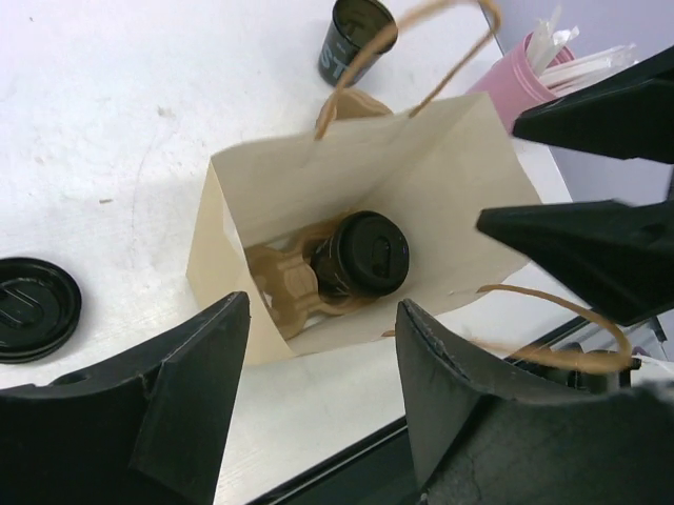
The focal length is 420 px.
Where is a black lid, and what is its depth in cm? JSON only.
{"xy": [40, 299], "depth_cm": 37.2}
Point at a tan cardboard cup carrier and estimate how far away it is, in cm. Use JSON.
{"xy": [427, 168], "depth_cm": 36.6}
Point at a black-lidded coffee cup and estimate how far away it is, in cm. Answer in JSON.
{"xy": [359, 20], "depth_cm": 53.1}
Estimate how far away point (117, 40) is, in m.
0.490
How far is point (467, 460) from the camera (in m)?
0.069
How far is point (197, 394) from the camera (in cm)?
9.8
